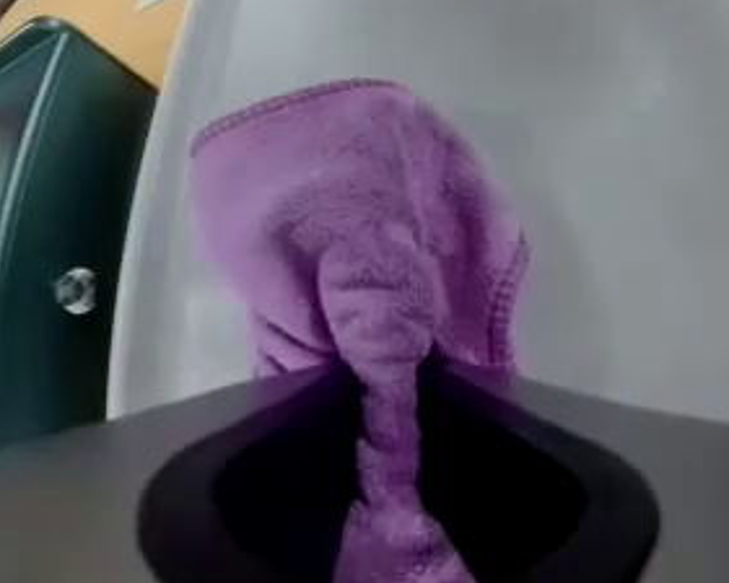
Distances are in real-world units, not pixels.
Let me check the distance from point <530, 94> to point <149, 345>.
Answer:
roughly 17.5 centimeters
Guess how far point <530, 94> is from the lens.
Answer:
About 12.1 centimeters.
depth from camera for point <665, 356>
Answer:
Estimated at 10.6 centimeters.
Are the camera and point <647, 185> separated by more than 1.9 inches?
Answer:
Yes.
